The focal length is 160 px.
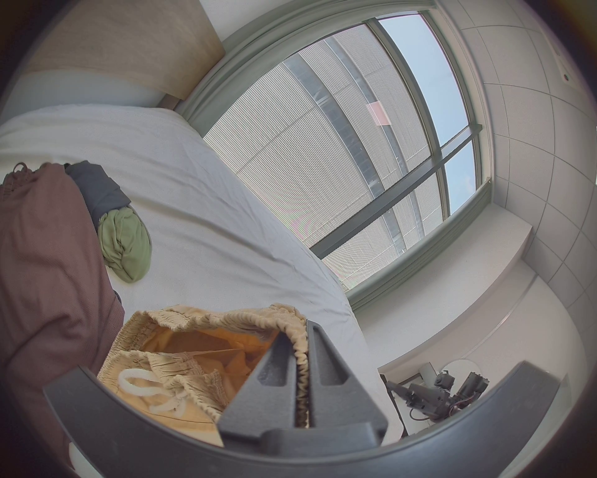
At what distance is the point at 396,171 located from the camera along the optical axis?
4.387 feet

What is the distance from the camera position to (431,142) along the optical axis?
1180 mm

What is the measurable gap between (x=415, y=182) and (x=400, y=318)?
153.6 cm

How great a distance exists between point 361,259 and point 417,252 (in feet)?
2.29

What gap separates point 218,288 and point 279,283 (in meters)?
0.28

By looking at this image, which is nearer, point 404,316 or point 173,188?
point 173,188

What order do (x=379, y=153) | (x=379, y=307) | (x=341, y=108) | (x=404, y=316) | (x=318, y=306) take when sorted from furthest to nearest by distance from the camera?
(x=379, y=307) > (x=404, y=316) > (x=379, y=153) > (x=341, y=108) > (x=318, y=306)

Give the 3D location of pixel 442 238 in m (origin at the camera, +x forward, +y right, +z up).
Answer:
(1.594, 1.802, 0.015)

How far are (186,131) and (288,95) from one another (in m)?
0.71

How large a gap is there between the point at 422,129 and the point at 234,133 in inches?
66.62

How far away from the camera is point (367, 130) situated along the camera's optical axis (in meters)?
1.10

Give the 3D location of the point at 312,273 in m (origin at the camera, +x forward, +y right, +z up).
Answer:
(1.051, 0.099, -0.223)

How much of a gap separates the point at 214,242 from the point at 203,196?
0.20 meters

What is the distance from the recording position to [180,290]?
0.26m

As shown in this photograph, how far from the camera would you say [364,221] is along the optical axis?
1.41 meters

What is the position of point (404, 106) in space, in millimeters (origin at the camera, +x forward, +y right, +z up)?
(1003, 932, 1164)

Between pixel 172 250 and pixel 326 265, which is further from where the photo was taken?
pixel 326 265

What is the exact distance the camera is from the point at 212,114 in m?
0.76

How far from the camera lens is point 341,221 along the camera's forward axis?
152.3 cm

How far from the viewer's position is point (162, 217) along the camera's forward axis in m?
0.31

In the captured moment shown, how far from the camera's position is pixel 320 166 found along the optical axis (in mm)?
1211

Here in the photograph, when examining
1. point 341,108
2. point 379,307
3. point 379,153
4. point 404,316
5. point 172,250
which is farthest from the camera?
point 379,307

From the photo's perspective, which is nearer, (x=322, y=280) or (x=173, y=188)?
(x=173, y=188)
